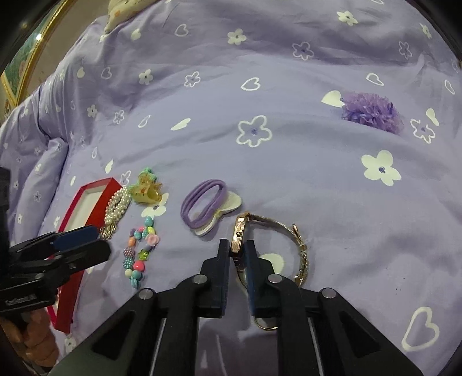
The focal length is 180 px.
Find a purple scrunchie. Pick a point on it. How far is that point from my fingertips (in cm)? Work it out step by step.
Where the fingertips would meet: at (236, 247), depth ≈ 12.9 cm
Purple scrunchie: at (195, 195), depth ≈ 15.2 cm
Forward = object depth - fingertip depth = 15.2 - 12.9 = 2.3 cm
Right of the fingertips ≈ -3.6 cm
Down from the fingertips ≈ -4.0 cm
Distance = sqrt(forward^2 + right^2 + down^2) = sqrt(2.3^2 + (-3.6)^2 + (-4.0)^2) = 5.9 cm
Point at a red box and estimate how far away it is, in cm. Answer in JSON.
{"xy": [87, 209], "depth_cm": 29.3}
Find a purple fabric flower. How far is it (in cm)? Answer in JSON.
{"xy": [366, 108], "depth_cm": 13.7}
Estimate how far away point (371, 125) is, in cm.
13.7
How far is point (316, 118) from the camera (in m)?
0.169
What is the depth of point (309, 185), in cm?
14.2
